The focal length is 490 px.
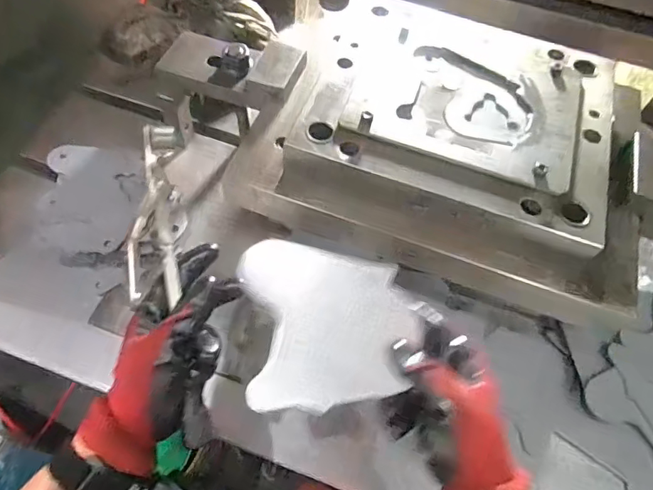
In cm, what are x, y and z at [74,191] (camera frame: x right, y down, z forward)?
(-32.5, -7.0, 61.7)

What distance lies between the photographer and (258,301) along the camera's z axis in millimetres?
411

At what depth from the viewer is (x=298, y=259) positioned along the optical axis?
0.412 m

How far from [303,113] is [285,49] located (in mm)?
150

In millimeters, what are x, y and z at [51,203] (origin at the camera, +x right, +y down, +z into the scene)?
(-349, -53, 606)

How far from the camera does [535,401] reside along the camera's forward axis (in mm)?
595

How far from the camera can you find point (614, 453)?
1.852 ft

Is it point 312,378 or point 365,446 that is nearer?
point 312,378

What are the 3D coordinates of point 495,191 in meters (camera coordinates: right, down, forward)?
(0.167, -0.054, 0.494)

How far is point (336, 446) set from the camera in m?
0.555

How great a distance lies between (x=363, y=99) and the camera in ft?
1.743

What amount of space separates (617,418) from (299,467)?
359mm

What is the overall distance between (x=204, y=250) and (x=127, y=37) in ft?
1.844

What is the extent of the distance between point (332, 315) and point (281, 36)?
68.2cm

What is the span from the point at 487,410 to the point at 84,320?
472 mm

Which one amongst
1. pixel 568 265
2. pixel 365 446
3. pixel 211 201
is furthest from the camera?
pixel 211 201

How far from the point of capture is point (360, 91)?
538 millimetres

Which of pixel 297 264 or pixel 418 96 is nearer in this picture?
pixel 297 264

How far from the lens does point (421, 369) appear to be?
1.203ft

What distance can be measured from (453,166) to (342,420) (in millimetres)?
302

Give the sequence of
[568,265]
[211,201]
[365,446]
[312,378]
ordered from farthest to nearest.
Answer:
[211,201] > [365,446] > [568,265] > [312,378]

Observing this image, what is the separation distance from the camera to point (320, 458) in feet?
1.808

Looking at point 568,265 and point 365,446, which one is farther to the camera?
point 365,446
